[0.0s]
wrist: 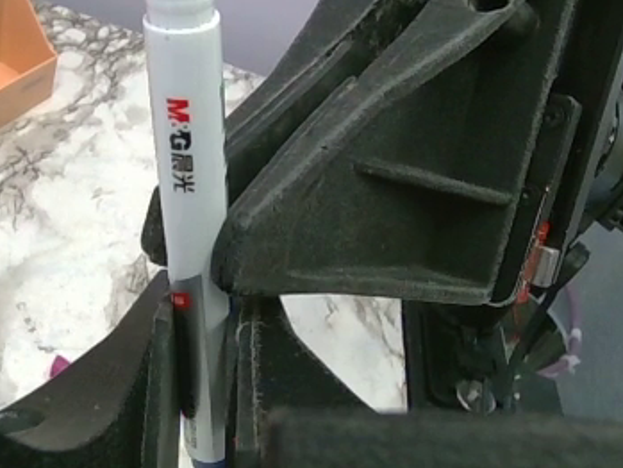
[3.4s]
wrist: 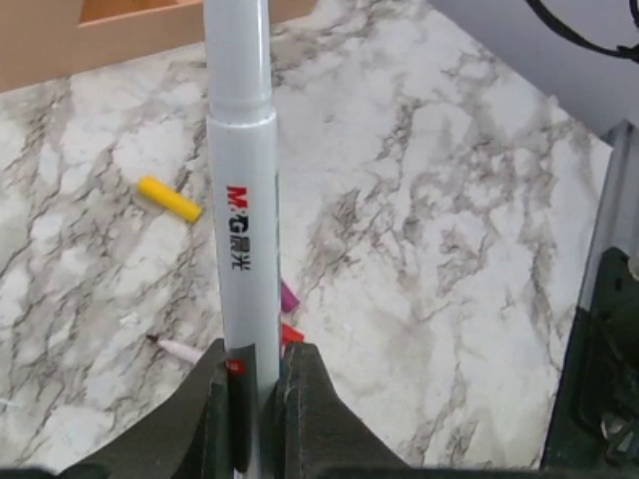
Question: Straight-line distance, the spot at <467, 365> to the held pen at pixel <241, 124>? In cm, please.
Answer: Around 38.4 centimeters.

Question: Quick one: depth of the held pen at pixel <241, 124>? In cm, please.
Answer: Around 9.1 centimeters.

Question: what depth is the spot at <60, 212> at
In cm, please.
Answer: Around 36.1 centimeters.

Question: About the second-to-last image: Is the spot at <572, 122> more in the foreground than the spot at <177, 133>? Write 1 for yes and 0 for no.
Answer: 0

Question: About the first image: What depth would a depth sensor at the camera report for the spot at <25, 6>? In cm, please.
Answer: Around 54.6 centimeters.

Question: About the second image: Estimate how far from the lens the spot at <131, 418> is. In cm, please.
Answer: Around 31.9 centimeters.

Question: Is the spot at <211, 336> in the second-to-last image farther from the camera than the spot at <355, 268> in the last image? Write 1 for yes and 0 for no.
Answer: 0

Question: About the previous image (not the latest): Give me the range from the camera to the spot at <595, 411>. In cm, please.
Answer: Around 57.0 centimeters.

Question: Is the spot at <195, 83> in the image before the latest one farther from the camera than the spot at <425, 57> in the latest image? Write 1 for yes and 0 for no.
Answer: 0

